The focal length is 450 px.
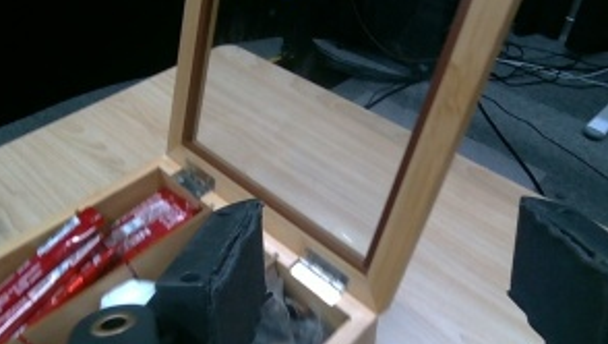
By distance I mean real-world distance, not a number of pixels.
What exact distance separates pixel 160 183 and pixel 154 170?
12mm

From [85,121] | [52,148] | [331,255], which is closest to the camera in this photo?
[331,255]

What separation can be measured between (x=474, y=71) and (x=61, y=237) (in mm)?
293

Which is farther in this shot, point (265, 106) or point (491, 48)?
point (265, 106)

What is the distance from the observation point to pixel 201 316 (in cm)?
7.0

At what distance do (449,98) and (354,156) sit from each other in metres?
0.081

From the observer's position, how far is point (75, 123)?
551 mm

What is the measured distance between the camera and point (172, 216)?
355mm

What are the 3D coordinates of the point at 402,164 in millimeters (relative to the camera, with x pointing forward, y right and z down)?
(243, 54, -4)

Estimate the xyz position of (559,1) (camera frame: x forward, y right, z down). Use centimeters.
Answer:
(187.6, 110.8, -74.2)

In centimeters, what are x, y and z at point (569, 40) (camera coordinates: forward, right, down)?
(186.0, 115.0, -57.0)

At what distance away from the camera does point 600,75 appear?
173.1 centimetres

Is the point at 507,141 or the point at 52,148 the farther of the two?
the point at 507,141

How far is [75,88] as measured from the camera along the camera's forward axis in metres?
1.570

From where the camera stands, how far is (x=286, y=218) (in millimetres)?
309

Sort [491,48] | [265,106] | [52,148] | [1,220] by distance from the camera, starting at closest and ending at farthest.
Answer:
[491,48]
[265,106]
[1,220]
[52,148]

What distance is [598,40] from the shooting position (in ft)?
5.914

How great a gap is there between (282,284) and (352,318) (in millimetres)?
55

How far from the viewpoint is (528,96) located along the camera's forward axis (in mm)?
1664

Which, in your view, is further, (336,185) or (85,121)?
(85,121)

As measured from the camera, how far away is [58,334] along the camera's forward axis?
0.291 m

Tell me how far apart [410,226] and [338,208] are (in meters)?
0.057

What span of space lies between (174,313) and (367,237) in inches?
8.25
